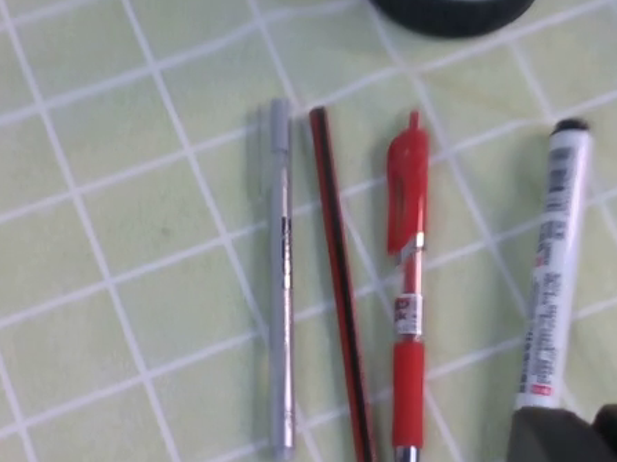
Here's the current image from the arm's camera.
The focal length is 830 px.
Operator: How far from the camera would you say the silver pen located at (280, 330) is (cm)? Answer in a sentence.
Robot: Relative to the camera, the silver pen located at (280, 330) sits at a depth of 31.4 centimetres.
